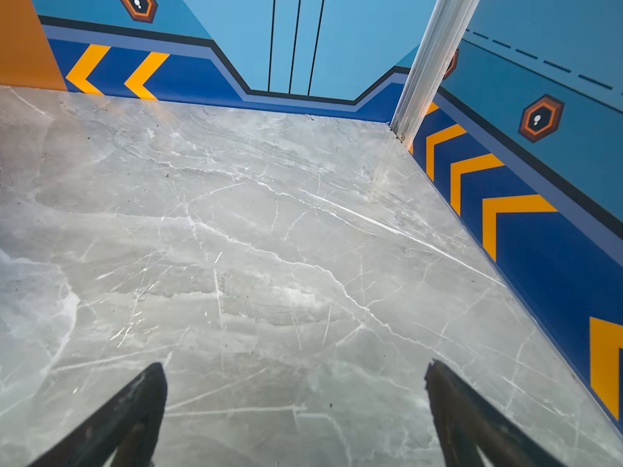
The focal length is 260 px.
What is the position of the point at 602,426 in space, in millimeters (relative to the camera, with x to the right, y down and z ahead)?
(203, 126, 200)

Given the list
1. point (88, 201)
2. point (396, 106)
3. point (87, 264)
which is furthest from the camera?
point (396, 106)

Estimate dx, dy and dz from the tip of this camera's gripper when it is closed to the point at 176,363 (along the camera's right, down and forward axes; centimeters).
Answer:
(-8.2, 3.1, 7.3)

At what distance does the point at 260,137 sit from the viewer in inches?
14.70

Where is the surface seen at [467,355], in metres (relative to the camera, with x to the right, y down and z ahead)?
(0.121, 0.089, 0.215)

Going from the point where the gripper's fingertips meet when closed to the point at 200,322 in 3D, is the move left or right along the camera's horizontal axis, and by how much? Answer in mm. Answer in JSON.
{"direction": "left", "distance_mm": 75}

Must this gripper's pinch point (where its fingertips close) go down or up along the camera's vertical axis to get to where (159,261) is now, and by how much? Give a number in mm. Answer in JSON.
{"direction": "up", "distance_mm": 26}

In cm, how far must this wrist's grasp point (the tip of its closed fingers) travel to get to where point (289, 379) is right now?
9.2

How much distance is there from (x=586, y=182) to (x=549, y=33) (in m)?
0.162

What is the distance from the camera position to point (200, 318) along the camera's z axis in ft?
0.624

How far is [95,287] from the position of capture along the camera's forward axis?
188 millimetres

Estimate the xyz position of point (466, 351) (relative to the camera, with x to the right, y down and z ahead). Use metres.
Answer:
(0.121, 0.087, 0.217)

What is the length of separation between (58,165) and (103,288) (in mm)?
171

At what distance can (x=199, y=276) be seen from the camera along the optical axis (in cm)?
21.2

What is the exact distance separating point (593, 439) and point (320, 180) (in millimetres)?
299

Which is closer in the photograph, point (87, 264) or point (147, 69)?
point (87, 264)

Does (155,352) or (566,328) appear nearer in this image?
(155,352)

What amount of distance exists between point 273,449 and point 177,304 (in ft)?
0.364

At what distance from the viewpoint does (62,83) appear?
0.387 meters

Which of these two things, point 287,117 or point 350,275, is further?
point 287,117

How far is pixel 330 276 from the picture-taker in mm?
238

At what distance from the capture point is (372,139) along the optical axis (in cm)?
43.5

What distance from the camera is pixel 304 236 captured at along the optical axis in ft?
0.863

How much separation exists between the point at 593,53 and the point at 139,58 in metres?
0.559

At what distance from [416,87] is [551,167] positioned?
259 millimetres

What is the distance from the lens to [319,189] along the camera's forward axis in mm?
319

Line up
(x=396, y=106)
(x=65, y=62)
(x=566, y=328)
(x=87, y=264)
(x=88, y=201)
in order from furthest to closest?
(x=396, y=106) → (x=65, y=62) → (x=566, y=328) → (x=88, y=201) → (x=87, y=264)
